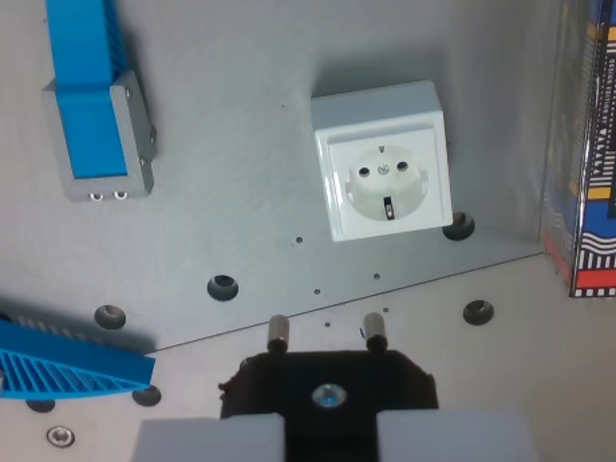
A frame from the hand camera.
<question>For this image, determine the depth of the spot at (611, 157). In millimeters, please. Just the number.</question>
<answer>372</answer>
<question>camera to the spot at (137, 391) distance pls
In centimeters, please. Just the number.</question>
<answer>50.2</answer>
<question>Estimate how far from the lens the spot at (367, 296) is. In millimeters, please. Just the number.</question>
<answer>476</answer>
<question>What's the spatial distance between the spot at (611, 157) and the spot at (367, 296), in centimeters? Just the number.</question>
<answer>16.4</answer>
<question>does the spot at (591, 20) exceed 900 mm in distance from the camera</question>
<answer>No</answer>
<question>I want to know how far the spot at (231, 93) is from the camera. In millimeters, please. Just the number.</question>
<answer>415</answer>
